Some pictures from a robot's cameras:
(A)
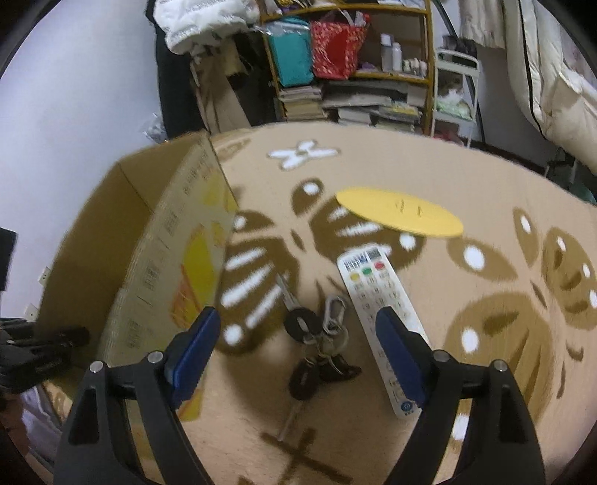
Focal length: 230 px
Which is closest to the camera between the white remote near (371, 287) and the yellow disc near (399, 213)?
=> the white remote
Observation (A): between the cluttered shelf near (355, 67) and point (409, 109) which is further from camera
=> point (409, 109)
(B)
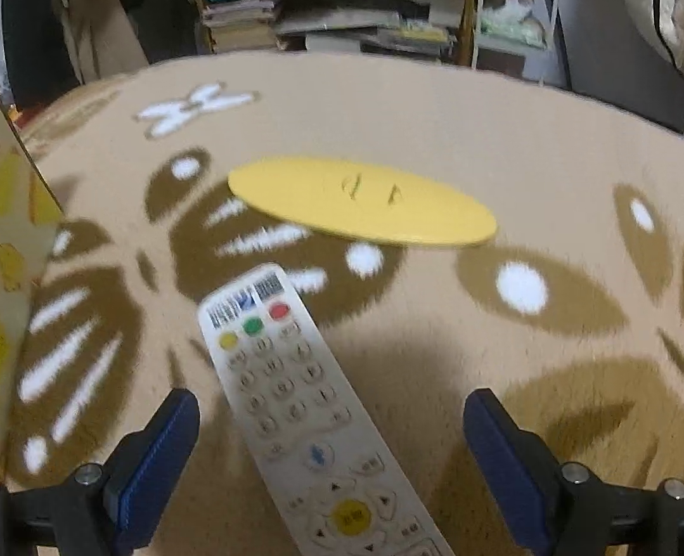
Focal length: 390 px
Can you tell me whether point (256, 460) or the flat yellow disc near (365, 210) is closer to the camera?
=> point (256, 460)
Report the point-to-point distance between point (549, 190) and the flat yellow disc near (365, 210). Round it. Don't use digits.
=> five inches
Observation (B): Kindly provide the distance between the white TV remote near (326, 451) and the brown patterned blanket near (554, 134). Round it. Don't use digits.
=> eleven inches
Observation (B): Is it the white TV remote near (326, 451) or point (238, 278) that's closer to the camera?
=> the white TV remote near (326, 451)
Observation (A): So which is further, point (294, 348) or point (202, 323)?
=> point (294, 348)
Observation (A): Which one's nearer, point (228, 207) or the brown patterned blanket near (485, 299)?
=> the brown patterned blanket near (485, 299)
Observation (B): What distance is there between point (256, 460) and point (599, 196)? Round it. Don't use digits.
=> nine inches
